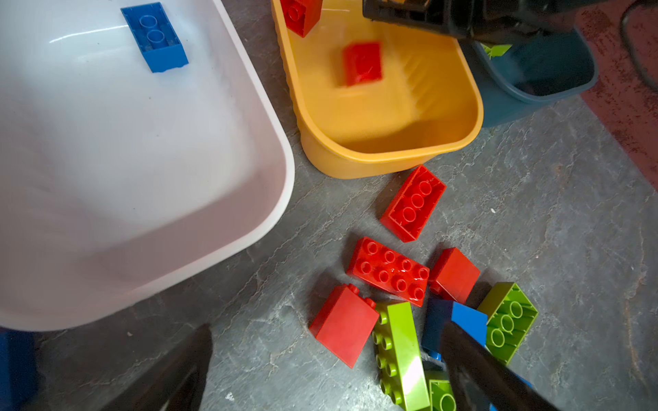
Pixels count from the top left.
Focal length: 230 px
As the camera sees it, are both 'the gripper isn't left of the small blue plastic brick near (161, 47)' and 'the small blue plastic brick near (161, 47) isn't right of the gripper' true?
Yes.

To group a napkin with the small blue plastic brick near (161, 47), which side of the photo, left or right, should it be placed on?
Left.

